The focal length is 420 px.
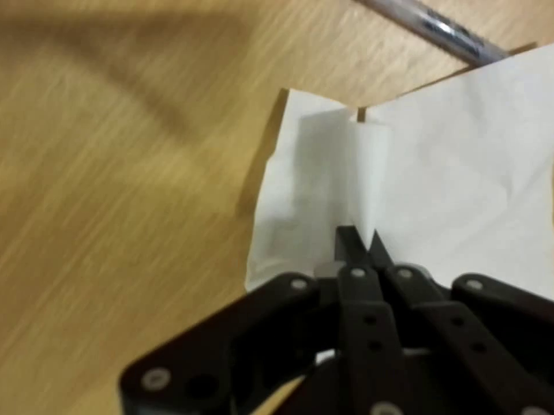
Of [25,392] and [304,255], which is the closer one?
[304,255]

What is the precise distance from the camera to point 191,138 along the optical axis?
0.590 ft

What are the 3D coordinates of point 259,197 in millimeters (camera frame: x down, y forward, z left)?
(-4, 186, 8)

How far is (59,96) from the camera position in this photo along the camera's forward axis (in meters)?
0.170

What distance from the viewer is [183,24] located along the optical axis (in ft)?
0.540

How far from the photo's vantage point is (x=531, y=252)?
0.671 ft

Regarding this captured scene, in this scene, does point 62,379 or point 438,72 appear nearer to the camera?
point 438,72

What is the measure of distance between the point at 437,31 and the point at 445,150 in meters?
0.049

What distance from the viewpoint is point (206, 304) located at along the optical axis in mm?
207

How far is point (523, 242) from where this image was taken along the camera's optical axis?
20.1cm

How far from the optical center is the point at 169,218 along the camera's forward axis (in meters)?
0.192

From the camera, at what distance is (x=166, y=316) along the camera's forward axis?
0.208 meters

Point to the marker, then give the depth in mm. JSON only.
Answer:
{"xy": [439, 29], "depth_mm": 167}

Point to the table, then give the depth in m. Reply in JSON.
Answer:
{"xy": [79, 242], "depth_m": 0.192}

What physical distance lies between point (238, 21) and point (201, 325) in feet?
0.392

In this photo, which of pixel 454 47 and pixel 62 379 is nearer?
pixel 454 47

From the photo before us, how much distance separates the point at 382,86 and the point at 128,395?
148 mm

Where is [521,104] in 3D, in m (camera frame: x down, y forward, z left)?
(-0.043, 0.177, -0.103)

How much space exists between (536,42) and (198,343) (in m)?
0.181
